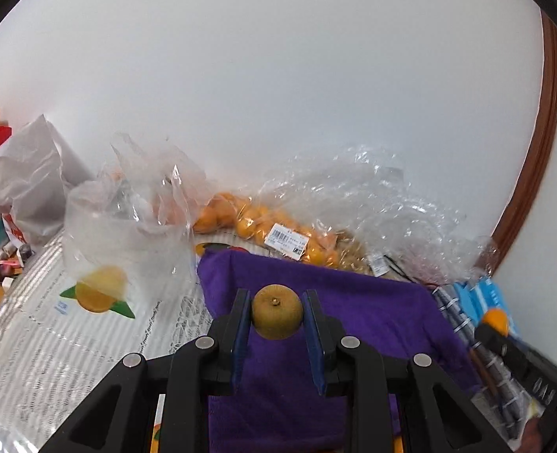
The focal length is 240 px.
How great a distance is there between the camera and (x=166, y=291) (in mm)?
232

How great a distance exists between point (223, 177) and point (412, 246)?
0.391 meters

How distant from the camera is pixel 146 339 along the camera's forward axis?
0.582ft

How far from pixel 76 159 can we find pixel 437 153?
761 mm

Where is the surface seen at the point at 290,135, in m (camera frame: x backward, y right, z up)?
(-0.389, 0.020, 0.154)

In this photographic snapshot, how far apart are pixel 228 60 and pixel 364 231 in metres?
0.371

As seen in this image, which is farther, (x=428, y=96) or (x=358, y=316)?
(x=428, y=96)

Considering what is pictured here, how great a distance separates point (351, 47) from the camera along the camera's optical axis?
0.318 m

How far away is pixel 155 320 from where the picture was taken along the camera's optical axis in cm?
19.7

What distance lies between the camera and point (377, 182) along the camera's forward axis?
1.374 ft

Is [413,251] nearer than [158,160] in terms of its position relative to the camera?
No

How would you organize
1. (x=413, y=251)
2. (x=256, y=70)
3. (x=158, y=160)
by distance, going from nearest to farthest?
(x=158, y=160), (x=256, y=70), (x=413, y=251)

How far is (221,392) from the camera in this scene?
6.2 centimetres

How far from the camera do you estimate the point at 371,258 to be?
0.367m

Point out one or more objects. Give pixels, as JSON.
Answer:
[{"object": "clear plastic bag", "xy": [280, 221]}]

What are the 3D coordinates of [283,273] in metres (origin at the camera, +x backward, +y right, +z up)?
(-0.284, 0.005, -0.055)

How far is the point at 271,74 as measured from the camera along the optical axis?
34.0 cm

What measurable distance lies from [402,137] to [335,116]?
142 millimetres
